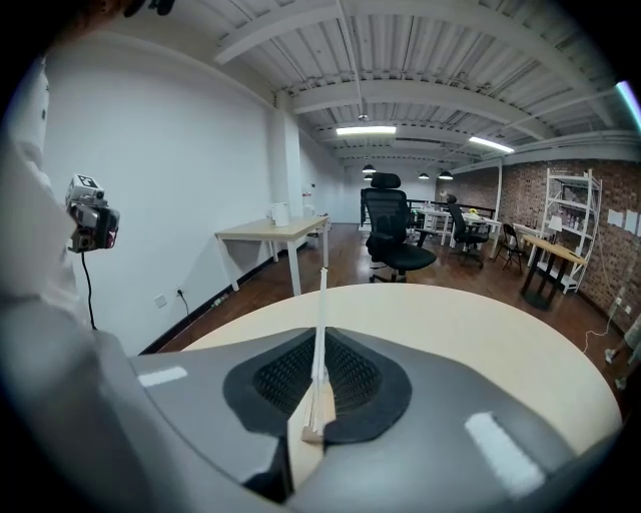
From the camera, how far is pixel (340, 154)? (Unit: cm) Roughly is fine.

approx. 506 cm

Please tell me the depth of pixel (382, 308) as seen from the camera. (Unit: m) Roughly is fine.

approx. 0.35 m

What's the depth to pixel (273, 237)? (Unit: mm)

approx. 1165 mm

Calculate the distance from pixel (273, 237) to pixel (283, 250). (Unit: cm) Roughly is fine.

approx. 167 cm

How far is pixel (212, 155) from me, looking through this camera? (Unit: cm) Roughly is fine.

approx. 120 cm

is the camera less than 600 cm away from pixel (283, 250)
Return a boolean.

true

